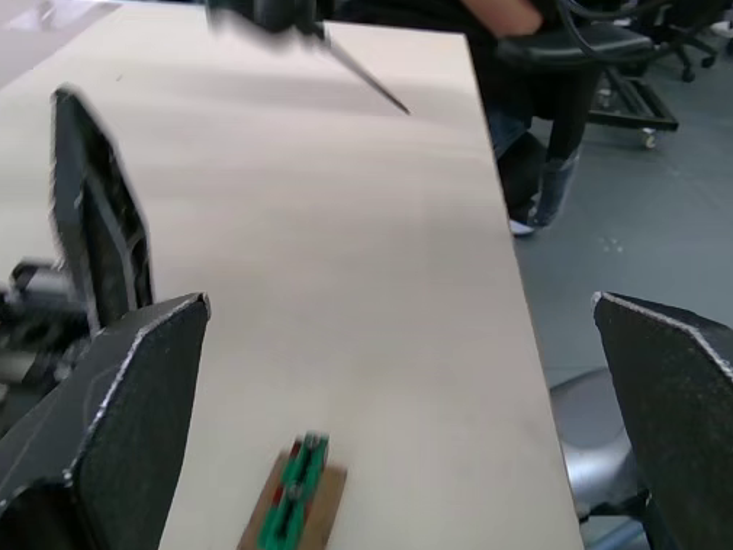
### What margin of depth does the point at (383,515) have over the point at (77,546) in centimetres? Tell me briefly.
That's about 14.5 centimeters.

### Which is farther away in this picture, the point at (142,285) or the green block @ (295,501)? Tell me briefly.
The green block @ (295,501) is the farther one.

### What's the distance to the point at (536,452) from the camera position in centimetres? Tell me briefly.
Close to 23.0 centimeters.

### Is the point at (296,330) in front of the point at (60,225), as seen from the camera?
no

